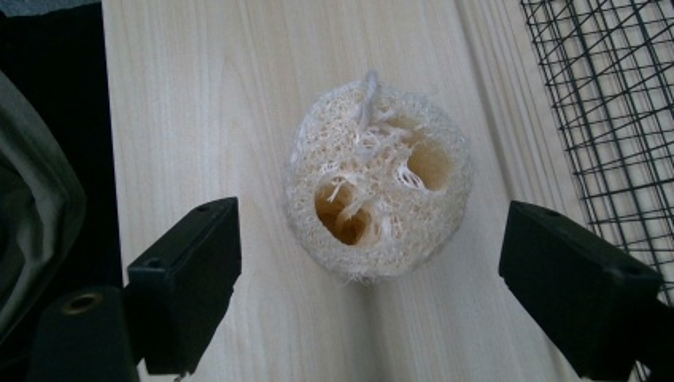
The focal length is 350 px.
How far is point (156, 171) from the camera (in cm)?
18.6
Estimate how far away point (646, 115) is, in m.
0.18
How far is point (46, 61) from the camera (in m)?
0.29
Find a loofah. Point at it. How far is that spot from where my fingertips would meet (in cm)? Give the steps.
Where the fingertips would meet: at (363, 211), depth ≈ 11.2 cm
Loofah: at (377, 191), depth ≈ 10.7 cm
Ahead = object depth − fingertip depth = 10.7 − 11.2 = -0.5 cm
Right of the fingertips ≈ 0.4 cm
Down from the fingertips ≈ -0.6 cm
Total distance = √(ahead² + right² + down²) = √((-0.5)² + 0.4² + (-0.6)²) = 0.9 cm
